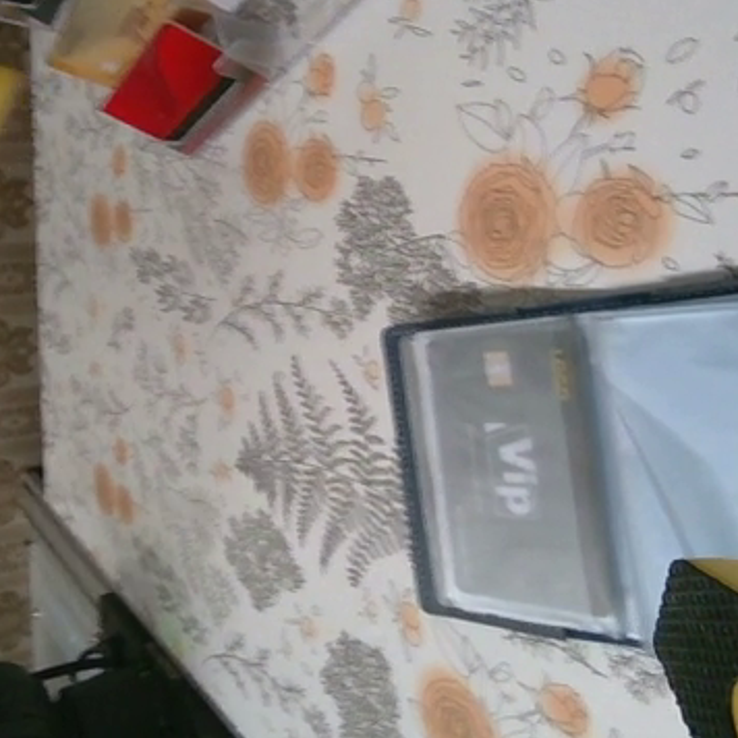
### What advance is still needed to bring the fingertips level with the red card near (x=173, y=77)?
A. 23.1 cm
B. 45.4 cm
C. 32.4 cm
C.

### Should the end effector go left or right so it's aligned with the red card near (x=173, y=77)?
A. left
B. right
A.

